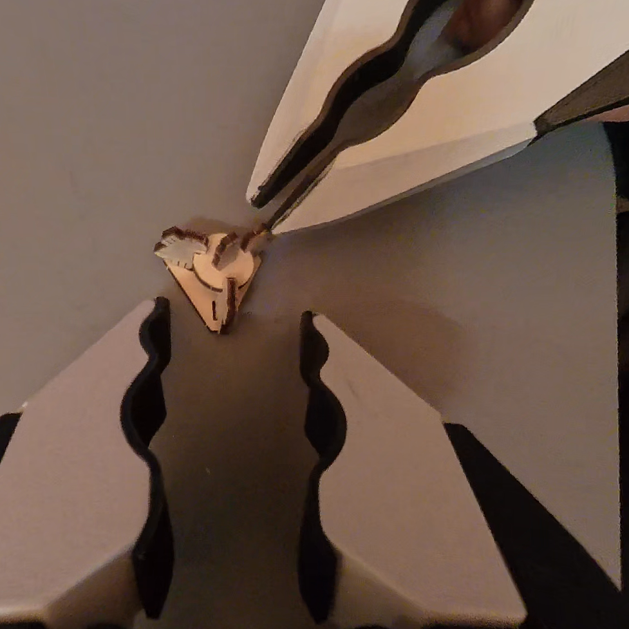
Input: Measured from the camera, is the surface at (536, 460) farther than the surface at (608, 200)? Write 1 for yes and 0 for no.
Output: 0
Input: As seen in the photo, which lies farther from the camera: the surface at (89, 465) or the surface at (159, 80)?
Output: surface at (159, 80)
Input: how far is it the surface at (159, 80) to the surface at (403, 298)
(in inches) Number only.
Output: 4.3
Input: Pick the nearer of the surface at (403, 298) and the surface at (74, 460).
Output: surface at (74, 460)
